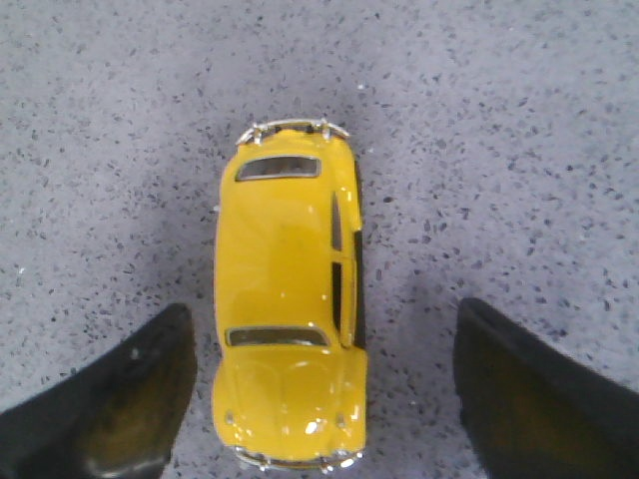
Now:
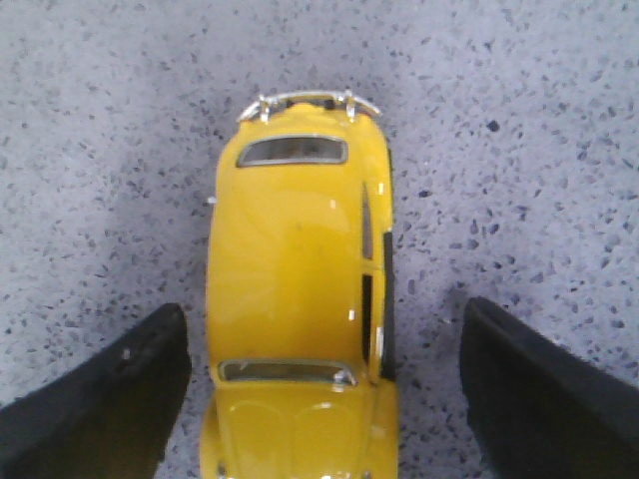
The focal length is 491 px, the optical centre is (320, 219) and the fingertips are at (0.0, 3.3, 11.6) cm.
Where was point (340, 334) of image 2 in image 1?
[316, 308]
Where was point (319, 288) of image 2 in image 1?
[300, 270]
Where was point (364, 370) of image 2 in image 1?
[336, 336]
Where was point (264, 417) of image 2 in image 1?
[261, 370]
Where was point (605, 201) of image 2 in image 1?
[530, 202]
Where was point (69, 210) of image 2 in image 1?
[100, 218]
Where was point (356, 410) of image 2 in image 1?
[330, 366]
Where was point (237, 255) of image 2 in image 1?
[237, 251]
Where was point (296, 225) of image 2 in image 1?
[281, 225]
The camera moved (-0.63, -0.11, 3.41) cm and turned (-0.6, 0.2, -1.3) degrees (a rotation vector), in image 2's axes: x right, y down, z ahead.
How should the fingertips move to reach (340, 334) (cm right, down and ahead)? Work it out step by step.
In image 1: (316, 308)
Lens distortion: small
Corrected for the turn = (316, 308) rotated by (0.6, -0.2, 1.3) degrees = (312, 303)
Parallax in y = 303 - 334 = -31 px
Pixels from centre = 303 - 219 = 84 px
Depth = (focal length * move down - pixels from centre * move ahead) / parallax = (491 * (-0.11) - 84 * 3.41) / (-31) = (-54.01 - 286.44) / (-31) = -340.45 / (-31) = 11.0 cm
Right of the camera = (x - centre x) * depth / focal length = (340 - 320) * 11.0 / 491 = 0.4 cm
Down from the camera = (y - centre y) * depth / focal length = (334 - 219) * 11.0 / 491 = 2.6 cm
From the fingertips = (right, down, depth) - fingertips = (0.4, 2.6, 11.0) - (0.0, 3.3, 11.6) = (0.4, -0.7, -0.6) cm
Is that point where the fingertips would close? yes
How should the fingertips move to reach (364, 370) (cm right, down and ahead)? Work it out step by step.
In image 1: (336, 336)
Lens distortion: small
Corrected for the turn = (336, 336) rotated by (0.6, -0.2, 1.3) degrees = (332, 331)
Parallax in y = 331 - 370 = -39 px
Pixels from centre = 331 - 219 = 112 px
Depth = (focal length * move down - pixels from centre * move ahead) / parallax = (491 * (-0.11) - 112 * 3.41) / (-39) = (-54.01 - 381.92) / (-39) = -435.93 / (-39) = 11.2 cm
Right of the camera = (x - centre x) * depth / focal length = (364 - 320) * 11.2 / 491 = 1.0 cm
Down from the camera = (y - centre y) * depth / focal length = (370 - 219) * 11.2 / 491 = 3.4 cm
From the fingertips = (right, down, depth) - fingertips = (1.0, 3.4, 11.2) - (0.0, 3.3, 11.6) = (1.0, 0.1, -0.4) cm
Is that point where the fingertips would close? yes
